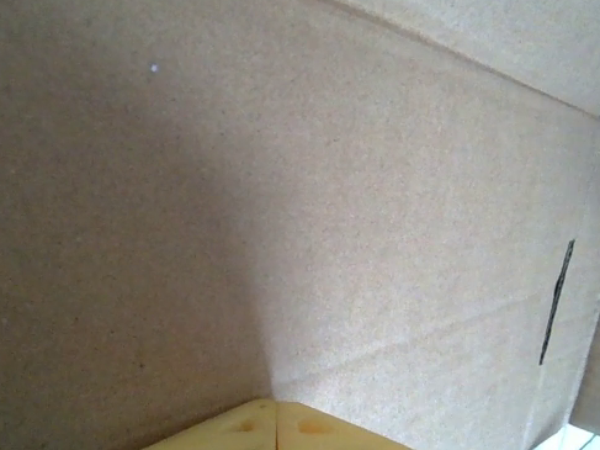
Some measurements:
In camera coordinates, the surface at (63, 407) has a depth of 0.07 meters.
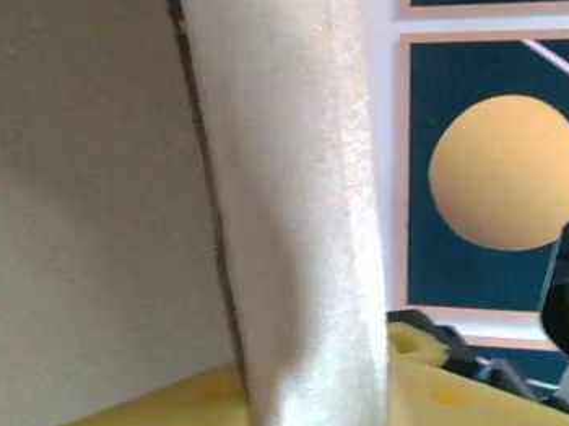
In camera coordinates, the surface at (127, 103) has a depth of 0.12 meters.
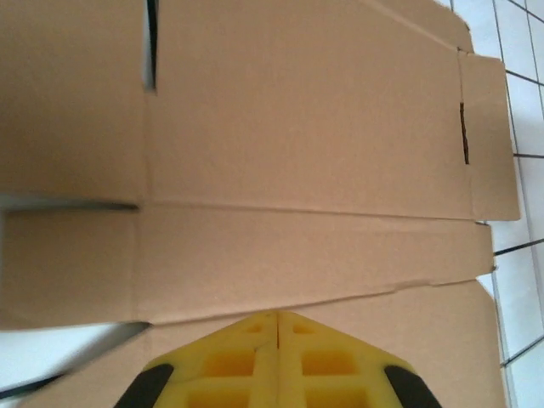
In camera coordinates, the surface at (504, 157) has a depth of 0.36 meters.
